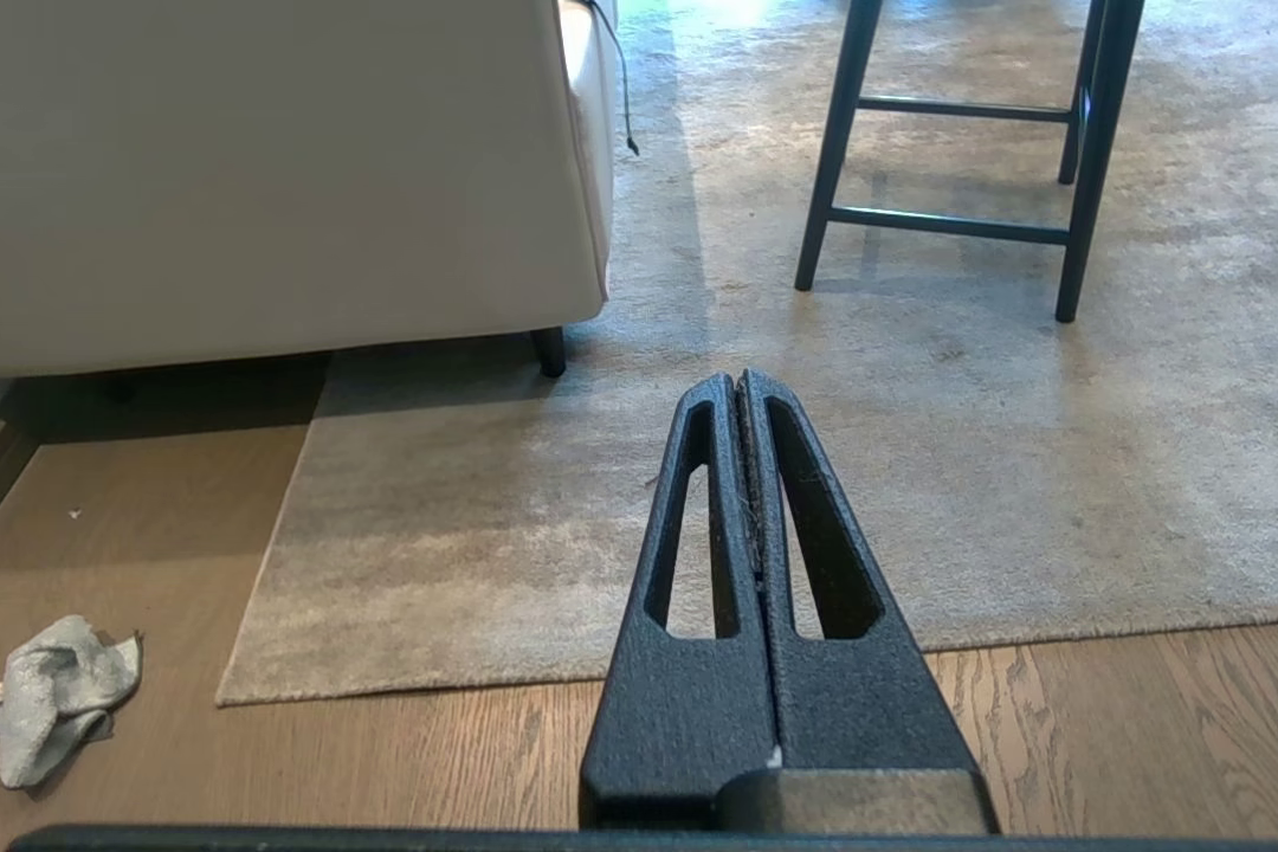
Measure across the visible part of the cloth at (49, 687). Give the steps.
Actual span ≈ 11.2 cm
Edges: (16, 650), (90, 733)
Apparent span = √((90 − 16)² + (733 − 650)²) = 111 px
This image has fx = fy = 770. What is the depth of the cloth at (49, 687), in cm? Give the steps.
Distance = focal length × actual span / apparent span = 770 × 11.2 / 111 = 77.7 cm
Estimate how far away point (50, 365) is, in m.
0.94
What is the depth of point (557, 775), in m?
0.73
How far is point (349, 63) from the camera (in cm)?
68.3
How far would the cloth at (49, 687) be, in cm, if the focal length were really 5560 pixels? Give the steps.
Distance = focal length × actual span / apparent span = 5560 × 11.2 / 111 = 561.0 cm
